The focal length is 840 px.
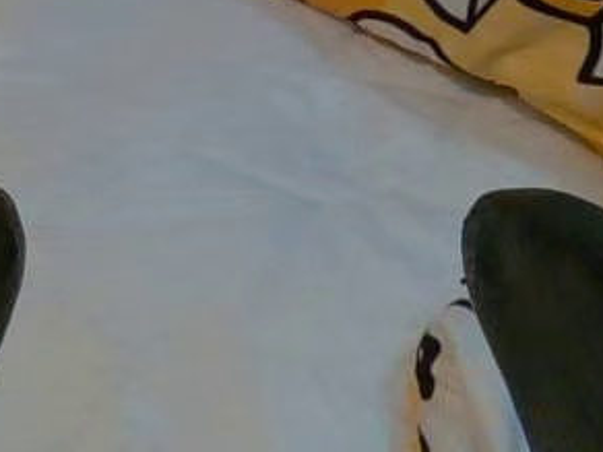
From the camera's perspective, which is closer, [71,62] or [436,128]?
[436,128]

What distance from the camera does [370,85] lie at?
48.3 centimetres

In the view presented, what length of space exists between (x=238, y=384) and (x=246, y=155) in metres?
0.148

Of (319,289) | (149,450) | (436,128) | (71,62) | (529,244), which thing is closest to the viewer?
(529,244)

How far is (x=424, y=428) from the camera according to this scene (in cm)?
28.3

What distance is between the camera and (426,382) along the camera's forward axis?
0.971 feet

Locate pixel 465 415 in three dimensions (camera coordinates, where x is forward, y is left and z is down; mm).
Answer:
(274, -49, 57)

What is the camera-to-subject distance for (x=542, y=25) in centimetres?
42.0

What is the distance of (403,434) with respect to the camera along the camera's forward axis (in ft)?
0.966

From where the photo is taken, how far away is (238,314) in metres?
0.340

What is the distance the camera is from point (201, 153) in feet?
1.400

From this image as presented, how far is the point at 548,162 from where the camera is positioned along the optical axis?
0.420m

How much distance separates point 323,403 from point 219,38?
300mm

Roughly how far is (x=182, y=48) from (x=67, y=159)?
5.16 inches

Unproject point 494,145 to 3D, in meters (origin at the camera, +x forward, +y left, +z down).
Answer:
(0.432, -0.094, -0.040)

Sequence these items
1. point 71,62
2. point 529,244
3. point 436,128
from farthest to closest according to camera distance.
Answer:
1. point 71,62
2. point 436,128
3. point 529,244

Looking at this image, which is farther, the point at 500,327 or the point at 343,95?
the point at 343,95

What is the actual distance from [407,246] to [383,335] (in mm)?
56

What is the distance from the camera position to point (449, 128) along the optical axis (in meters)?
0.446

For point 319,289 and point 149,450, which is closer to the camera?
point 149,450

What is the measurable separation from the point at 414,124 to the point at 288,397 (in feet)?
0.631

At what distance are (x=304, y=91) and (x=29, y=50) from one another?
0.633 ft

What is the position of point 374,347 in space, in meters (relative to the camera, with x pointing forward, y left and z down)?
(0.327, -0.026, 0.045)
